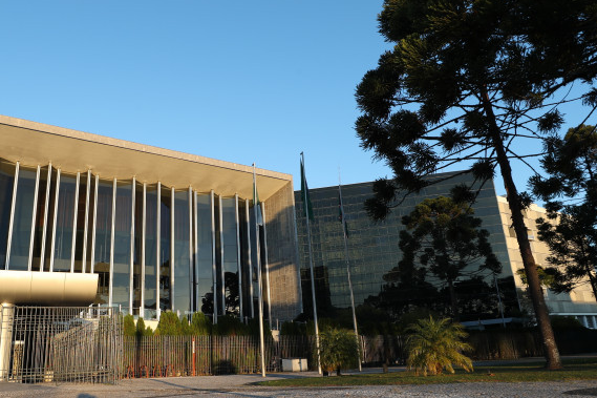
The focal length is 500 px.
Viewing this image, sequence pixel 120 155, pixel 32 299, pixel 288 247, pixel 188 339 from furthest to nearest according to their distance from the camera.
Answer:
pixel 288 247, pixel 120 155, pixel 188 339, pixel 32 299

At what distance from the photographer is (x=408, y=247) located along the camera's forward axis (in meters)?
40.6

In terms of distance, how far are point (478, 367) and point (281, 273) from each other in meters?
16.0

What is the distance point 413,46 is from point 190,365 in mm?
17600

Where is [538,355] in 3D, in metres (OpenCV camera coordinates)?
(16.94, 11.04, 35.82)

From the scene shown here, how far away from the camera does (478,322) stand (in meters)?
63.8

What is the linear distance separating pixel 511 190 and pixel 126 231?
22.3m

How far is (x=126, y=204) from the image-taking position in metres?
30.8

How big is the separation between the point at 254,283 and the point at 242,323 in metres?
6.93

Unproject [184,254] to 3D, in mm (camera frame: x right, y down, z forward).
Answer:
(-7204, 3499, 31658)

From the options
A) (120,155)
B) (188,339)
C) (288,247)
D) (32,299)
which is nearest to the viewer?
(32,299)

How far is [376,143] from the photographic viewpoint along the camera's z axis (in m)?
17.4

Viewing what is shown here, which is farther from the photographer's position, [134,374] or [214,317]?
[214,317]

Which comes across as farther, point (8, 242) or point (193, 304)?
point (193, 304)

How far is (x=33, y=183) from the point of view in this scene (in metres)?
27.9

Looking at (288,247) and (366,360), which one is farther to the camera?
(288,247)

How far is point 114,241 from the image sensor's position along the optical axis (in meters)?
29.4

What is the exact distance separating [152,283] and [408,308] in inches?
1785

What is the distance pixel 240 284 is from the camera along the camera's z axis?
3320cm

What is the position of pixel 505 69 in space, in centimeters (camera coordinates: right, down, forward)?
(499, -312, 1223)

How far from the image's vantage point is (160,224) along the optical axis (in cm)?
3160

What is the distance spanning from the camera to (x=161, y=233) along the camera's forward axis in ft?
103

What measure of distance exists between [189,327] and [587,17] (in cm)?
1987
